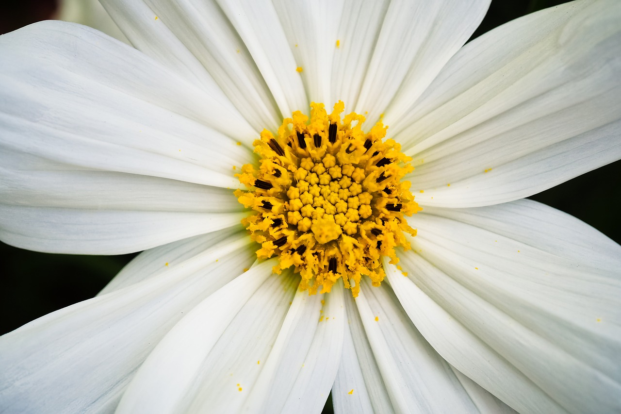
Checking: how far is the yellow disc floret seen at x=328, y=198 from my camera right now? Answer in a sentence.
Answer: The distance from the camera to the yellow disc floret seen at x=328, y=198 is 2.4 inches.
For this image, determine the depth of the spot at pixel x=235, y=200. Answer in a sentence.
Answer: Relative to the camera, the spot at pixel x=235, y=200 sits at a depth of 2.4 inches.
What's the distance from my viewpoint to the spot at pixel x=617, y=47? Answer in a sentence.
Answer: The spot at pixel x=617, y=47 has a depth from the camera of 2.1 inches.
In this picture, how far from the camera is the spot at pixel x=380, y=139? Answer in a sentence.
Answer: From where the picture was taken, the spot at pixel x=380, y=139 is about 2.4 inches away.
